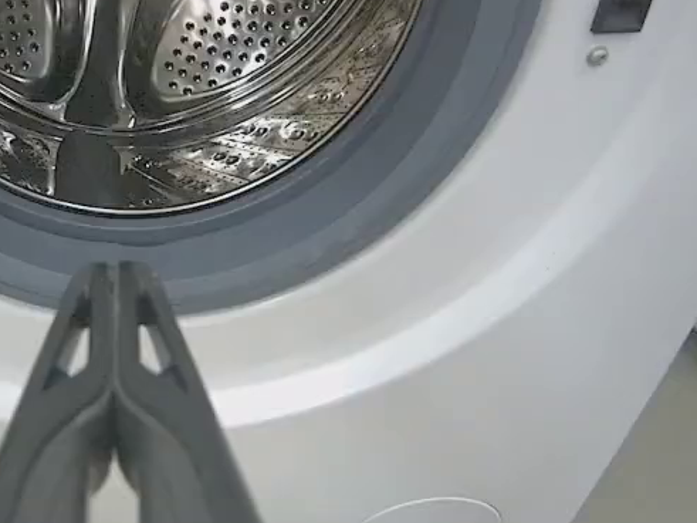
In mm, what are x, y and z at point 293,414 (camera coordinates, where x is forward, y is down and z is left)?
(439, 94, 35)

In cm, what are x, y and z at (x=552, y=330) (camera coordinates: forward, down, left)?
(44.1, 3.8, -10.8)

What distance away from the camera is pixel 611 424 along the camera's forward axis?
517 millimetres

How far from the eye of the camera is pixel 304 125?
42.1 centimetres

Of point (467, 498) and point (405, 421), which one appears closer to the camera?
point (405, 421)

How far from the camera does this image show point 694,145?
0.378 meters

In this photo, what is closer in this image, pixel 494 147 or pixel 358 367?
pixel 494 147

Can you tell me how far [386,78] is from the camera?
39.0 centimetres

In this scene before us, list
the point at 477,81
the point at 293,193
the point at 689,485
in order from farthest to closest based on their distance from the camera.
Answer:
the point at 689,485, the point at 293,193, the point at 477,81

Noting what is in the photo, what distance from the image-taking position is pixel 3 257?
343 millimetres

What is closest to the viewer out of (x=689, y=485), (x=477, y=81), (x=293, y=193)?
(x=477, y=81)

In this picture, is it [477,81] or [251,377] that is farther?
[251,377]

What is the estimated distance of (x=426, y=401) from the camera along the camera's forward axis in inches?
18.07

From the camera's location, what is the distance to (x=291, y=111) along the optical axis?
421 millimetres

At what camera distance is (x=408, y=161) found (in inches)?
14.46

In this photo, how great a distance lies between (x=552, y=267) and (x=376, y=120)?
0.120 meters

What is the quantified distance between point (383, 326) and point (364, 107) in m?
0.129

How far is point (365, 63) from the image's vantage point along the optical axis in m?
0.394

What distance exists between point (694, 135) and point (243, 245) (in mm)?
221

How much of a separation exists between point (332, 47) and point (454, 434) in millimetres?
256

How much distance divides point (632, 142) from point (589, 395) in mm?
175

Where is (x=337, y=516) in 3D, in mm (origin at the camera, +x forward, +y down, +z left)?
(530, 185, 10)

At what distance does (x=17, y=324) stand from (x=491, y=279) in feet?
0.886
